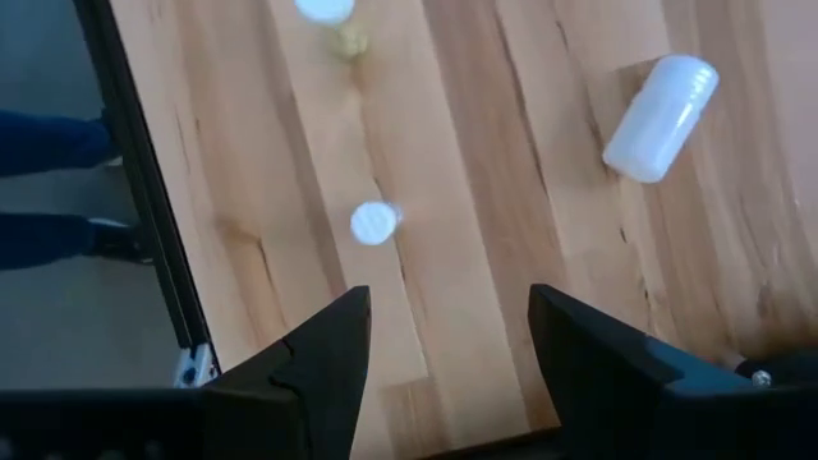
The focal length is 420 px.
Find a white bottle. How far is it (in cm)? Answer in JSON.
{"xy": [671, 100], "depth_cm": 21.3}
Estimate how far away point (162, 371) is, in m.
1.023
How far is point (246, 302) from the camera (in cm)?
26.3
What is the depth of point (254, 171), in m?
0.255
